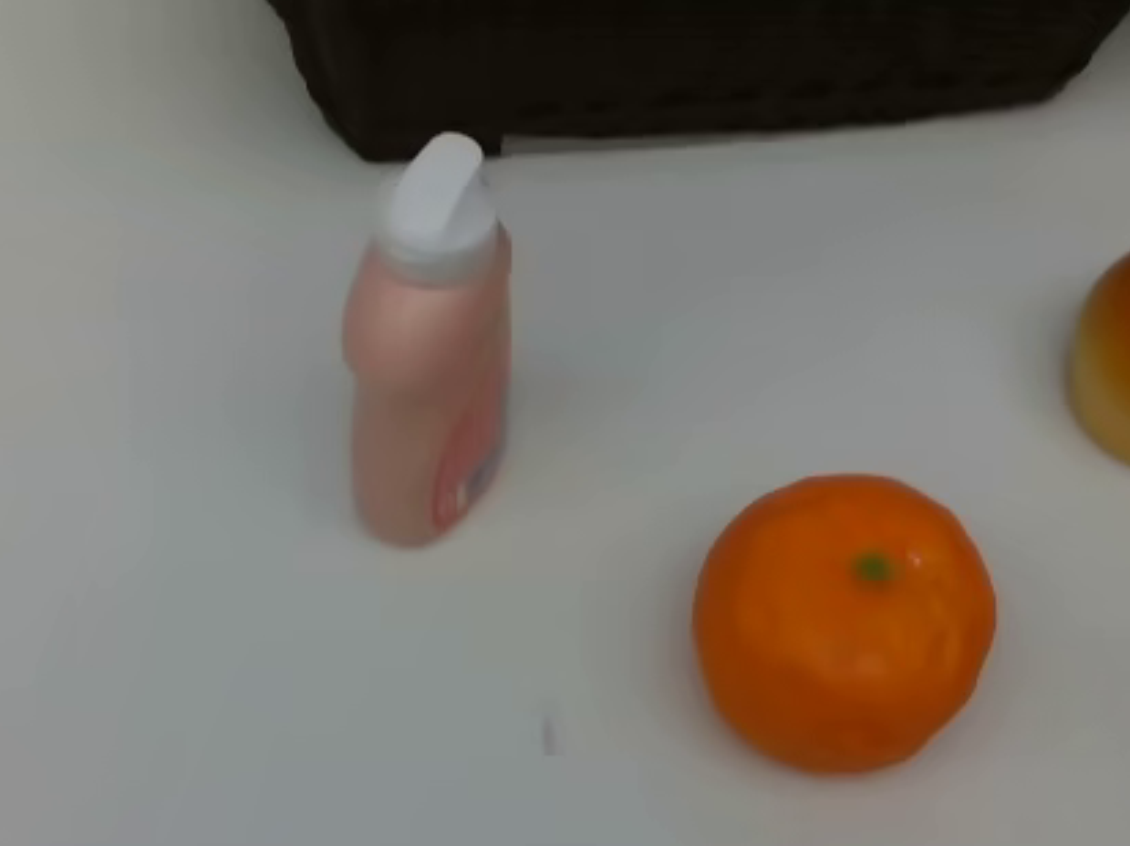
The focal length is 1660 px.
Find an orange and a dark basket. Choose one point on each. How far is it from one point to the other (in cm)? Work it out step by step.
Orange: pixel (841, 603), depth ~ 38.6 cm
Dark basket: pixel (409, 56), depth ~ 46.6 cm
Difference across the image ~ 18.4 cm
Depth difference = 46.6 - 38.6 = 8.0 cm
Straight-line distance = sqrt(difference across the image**2 + depth difference**2) = sqrt(18.4**2 + 8.0**2) = 20.1 cm
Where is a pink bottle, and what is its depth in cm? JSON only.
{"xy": [428, 308], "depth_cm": 37.5}
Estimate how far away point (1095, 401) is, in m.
0.458
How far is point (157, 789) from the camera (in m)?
0.416
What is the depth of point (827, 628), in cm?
38.4
